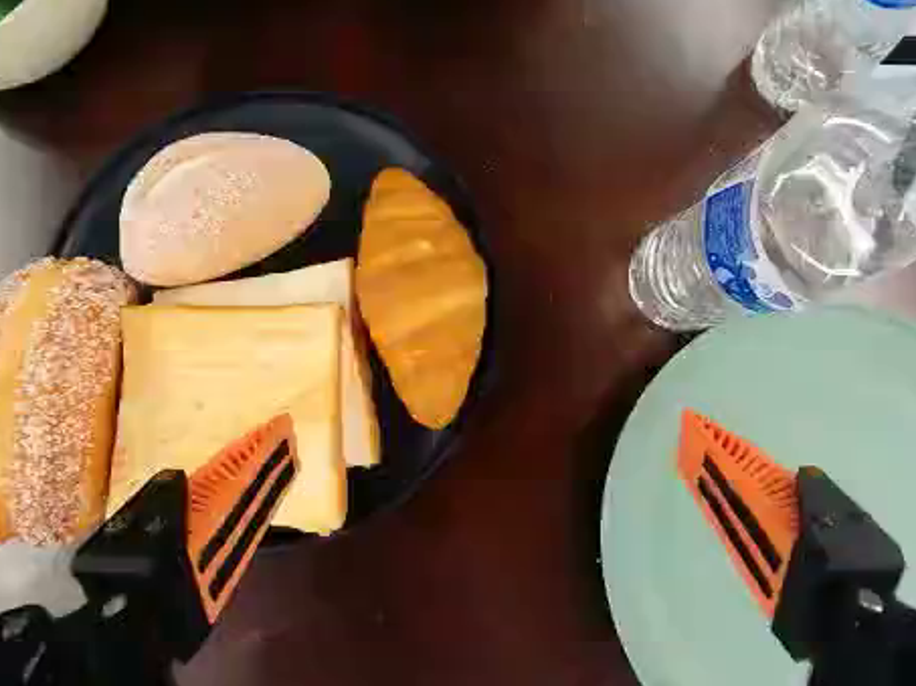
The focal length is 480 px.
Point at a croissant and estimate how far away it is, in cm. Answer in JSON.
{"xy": [419, 276], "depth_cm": 23.6}
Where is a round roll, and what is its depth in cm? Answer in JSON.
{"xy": [25, 425], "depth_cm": 19.9}
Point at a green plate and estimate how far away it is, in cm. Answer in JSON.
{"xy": [846, 391], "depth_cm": 27.1}
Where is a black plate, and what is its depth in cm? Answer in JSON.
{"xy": [352, 138], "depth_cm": 28.6}
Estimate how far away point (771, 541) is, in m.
0.123
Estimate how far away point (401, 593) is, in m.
0.257
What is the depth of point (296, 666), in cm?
25.0
